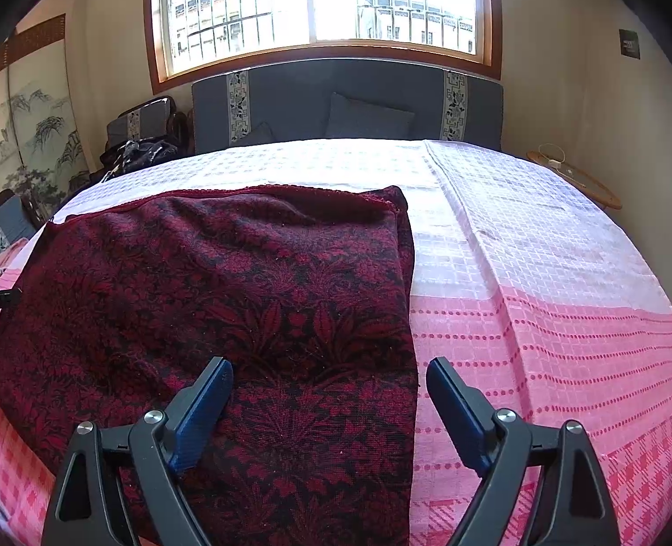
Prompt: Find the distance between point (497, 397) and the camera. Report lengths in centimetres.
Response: 12.3 cm

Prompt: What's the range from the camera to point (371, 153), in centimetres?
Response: 42.3 cm

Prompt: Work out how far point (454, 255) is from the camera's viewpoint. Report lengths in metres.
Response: 0.218 m

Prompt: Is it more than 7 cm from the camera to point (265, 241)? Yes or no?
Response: Yes

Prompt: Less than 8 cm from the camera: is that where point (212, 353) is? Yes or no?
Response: No

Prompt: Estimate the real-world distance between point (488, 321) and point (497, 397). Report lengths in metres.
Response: 0.057 m

